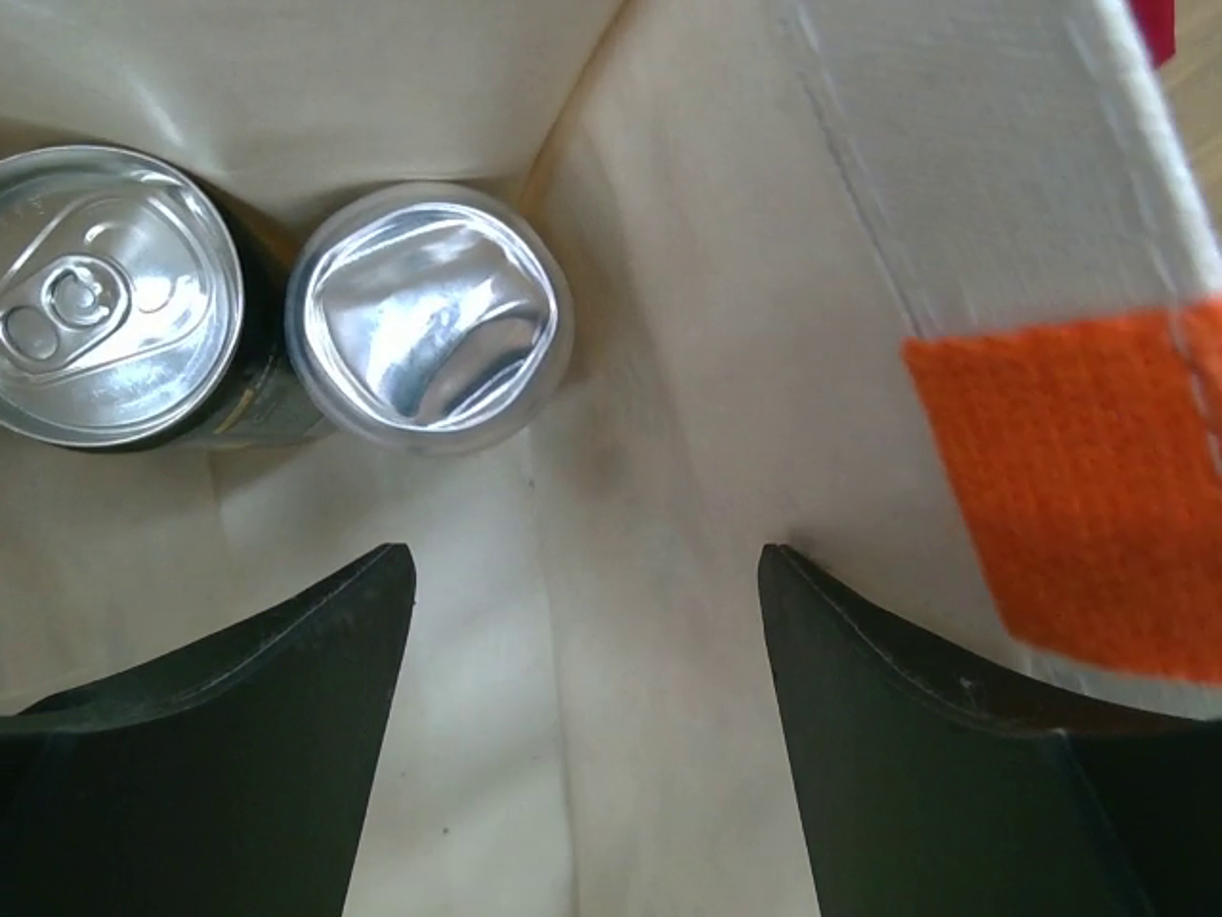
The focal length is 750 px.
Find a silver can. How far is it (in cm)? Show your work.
Position in the image: (430, 310)
Edges: (287, 318), (571, 318)
Size in the image = 571 − 287 = 284 px
Physical size ≈ 5.5 cm
Distance from the camera = focal length × physical size ÷ size in the image = 750 × 5.5 ÷ 284 = 14.5 cm
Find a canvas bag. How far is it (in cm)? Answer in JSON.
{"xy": [566, 765], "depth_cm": 30.2}
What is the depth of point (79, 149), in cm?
13.0
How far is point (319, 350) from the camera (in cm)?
14.4
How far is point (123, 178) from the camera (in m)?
0.133
